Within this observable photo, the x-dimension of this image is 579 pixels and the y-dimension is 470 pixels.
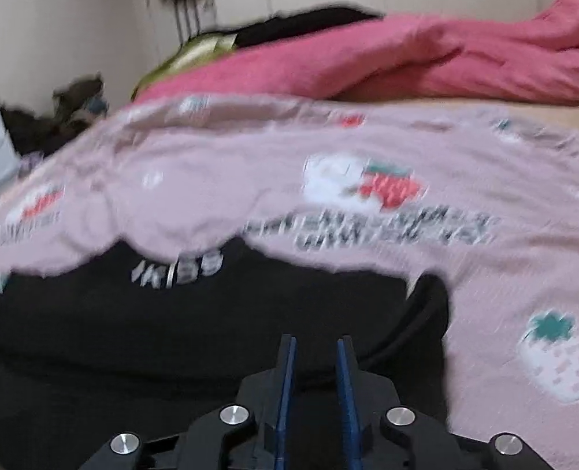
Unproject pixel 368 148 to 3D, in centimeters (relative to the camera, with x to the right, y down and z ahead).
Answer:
(11.3, -12.6, 49.3)

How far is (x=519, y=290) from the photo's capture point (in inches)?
8.93

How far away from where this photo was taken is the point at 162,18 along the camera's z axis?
2710mm

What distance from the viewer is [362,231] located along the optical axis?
326 mm

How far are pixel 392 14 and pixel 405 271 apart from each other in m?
2.477

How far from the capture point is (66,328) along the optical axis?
0.246m

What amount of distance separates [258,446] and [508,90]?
95.7 centimetres

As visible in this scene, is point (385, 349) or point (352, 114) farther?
point (352, 114)

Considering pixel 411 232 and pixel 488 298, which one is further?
pixel 411 232

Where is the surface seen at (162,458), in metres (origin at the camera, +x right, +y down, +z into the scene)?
(-0.032, 0.052, 0.068)

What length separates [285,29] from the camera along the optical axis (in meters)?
0.892

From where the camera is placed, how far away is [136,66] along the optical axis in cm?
281.0

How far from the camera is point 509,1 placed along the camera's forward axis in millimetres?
1790

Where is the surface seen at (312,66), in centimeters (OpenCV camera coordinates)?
(4.5, -36.4, 70.3)

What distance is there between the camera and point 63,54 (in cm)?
191.8

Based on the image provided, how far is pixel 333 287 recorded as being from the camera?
0.826 feet

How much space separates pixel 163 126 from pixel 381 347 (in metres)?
0.603

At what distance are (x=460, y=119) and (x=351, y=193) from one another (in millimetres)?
337

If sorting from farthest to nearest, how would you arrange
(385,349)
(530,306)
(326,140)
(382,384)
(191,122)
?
(191,122), (326,140), (530,306), (385,349), (382,384)

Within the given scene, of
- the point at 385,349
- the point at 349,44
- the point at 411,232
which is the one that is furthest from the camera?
the point at 349,44

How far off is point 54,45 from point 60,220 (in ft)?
7.612
